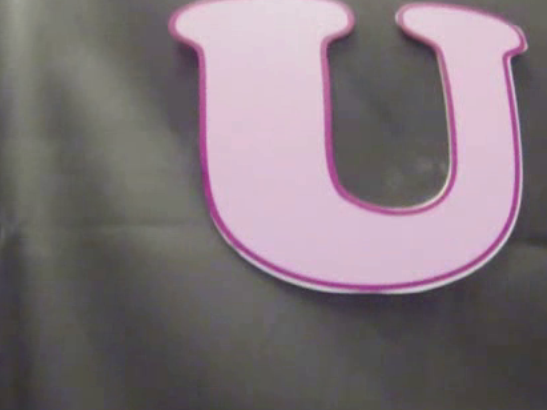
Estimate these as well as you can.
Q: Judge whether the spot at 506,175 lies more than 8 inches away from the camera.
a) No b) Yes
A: b
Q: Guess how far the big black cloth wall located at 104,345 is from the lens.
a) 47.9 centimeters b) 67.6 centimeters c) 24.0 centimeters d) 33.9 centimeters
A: d
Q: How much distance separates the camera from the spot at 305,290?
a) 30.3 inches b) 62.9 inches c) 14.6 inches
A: c
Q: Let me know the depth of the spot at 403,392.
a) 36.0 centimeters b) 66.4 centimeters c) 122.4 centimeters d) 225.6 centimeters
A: a
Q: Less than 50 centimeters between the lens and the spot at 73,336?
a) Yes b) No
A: a
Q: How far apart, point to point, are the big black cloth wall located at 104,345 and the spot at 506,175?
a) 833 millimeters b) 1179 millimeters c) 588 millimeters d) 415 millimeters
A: d
